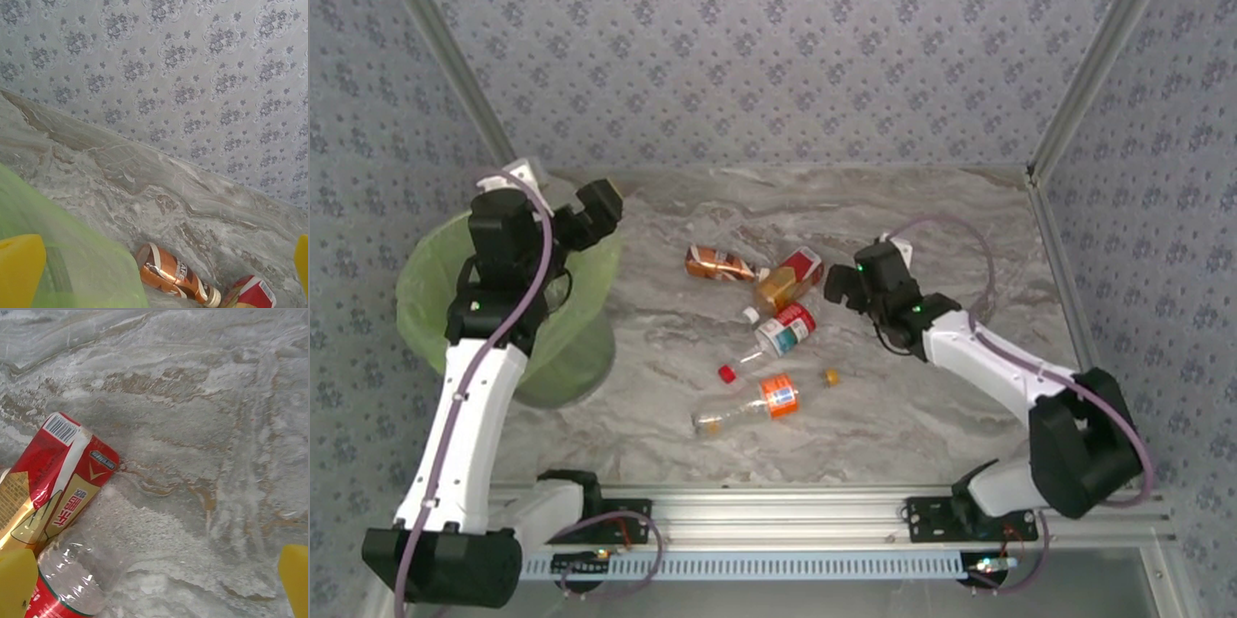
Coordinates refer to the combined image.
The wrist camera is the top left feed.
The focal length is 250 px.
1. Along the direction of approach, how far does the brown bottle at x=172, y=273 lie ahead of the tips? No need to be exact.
21 cm forward.
